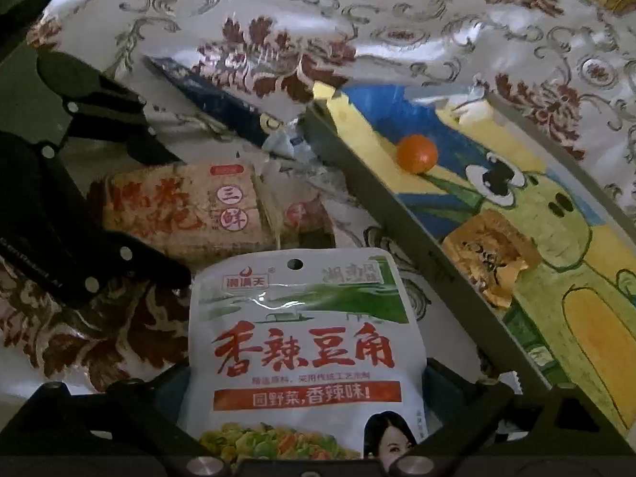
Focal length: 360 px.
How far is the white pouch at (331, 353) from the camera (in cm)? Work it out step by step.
Real span ≈ 8.7 cm
Edge pixels: (188, 353), (425, 353)
Span in the image = 425 − 188 = 237 px
Distance = focal length × real span ÷ span in the image = 360 × 8.7 ÷ 237 = 13.2 cm
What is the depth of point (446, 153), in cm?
30.9
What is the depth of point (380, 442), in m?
0.103
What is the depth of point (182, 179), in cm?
20.5
